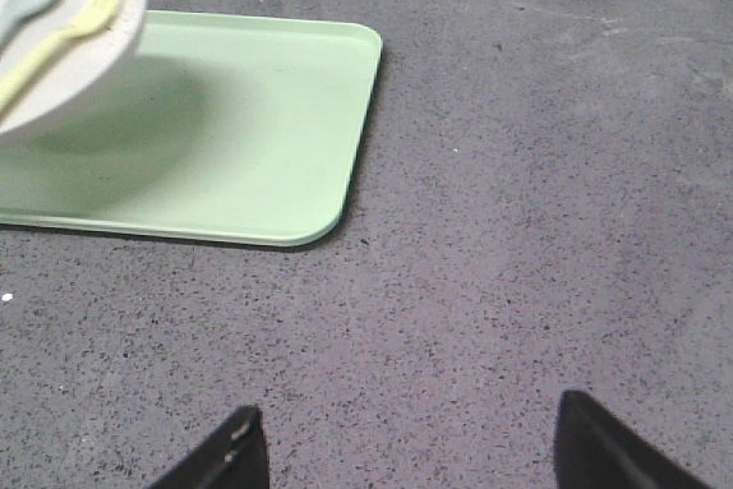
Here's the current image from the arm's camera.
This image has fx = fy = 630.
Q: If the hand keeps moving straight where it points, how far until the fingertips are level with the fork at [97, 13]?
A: Approximately 314 mm.
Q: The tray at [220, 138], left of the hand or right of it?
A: Left.
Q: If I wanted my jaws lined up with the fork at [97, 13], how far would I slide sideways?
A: Left by 191 mm.
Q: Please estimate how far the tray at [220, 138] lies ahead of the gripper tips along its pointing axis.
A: Approximately 371 mm.
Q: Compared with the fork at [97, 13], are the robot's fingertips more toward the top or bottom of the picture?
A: Bottom.
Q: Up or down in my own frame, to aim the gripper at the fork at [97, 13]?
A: Up.
